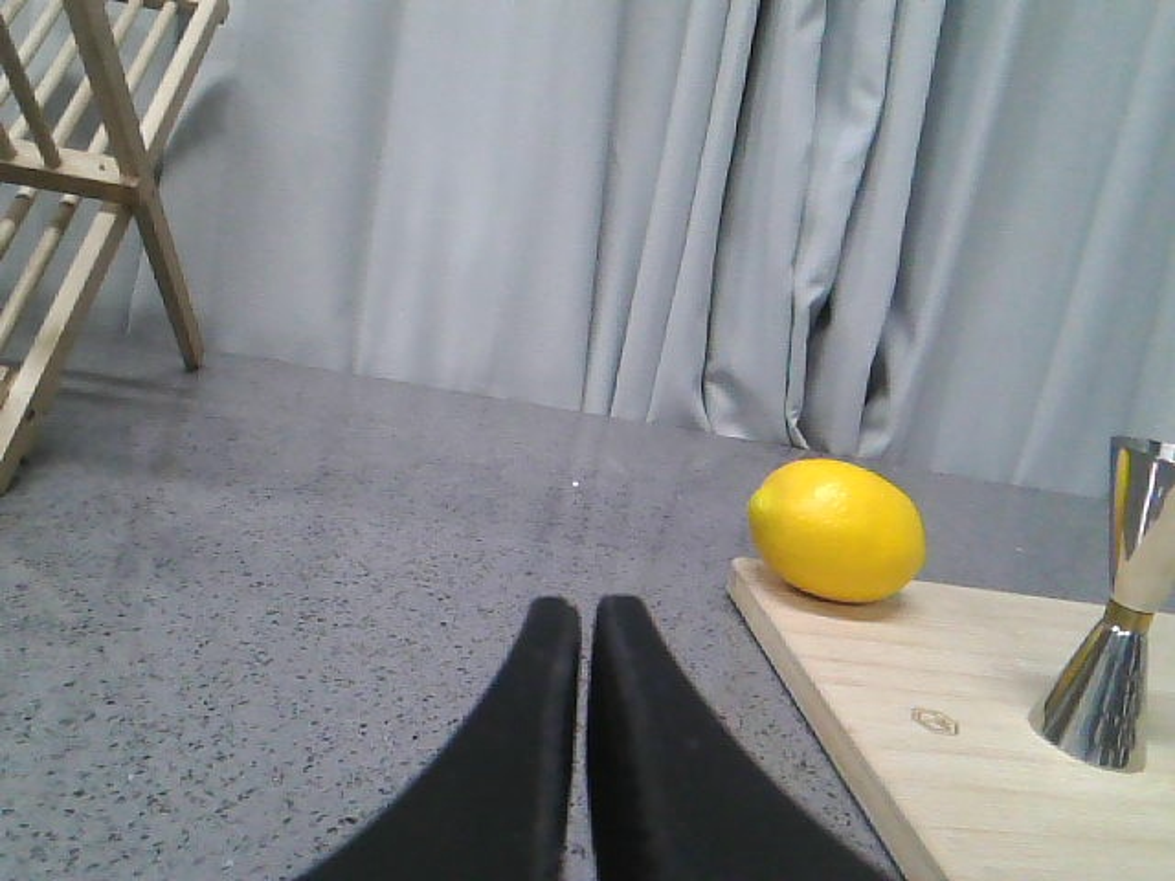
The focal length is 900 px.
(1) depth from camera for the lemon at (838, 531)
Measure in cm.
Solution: 39.7 cm
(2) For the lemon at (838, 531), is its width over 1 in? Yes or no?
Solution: yes
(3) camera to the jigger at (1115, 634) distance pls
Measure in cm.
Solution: 33.6 cm
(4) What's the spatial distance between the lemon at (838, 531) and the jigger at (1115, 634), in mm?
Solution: 108 mm
